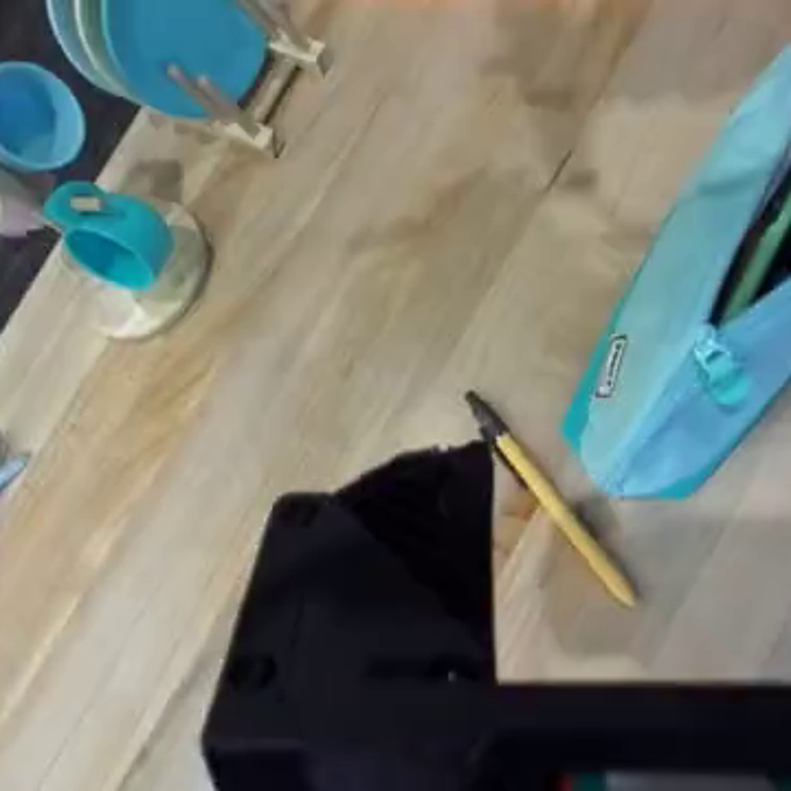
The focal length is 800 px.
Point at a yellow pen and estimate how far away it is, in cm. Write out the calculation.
Location: (552, 504)
Edges: (466, 394), (634, 603)
Apparent size = sqrt((634 - 466)**2 + (603 - 394)**2) = 268 px
True size ~ 14.7 cm
Depth = focal length * true size / apparent size = 800 * 14.7 / 268 = 43.9 cm
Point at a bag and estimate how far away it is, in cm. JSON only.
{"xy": [688, 372], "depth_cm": 33.6}
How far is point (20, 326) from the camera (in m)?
0.572
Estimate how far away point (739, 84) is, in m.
0.465
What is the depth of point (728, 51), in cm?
47.1
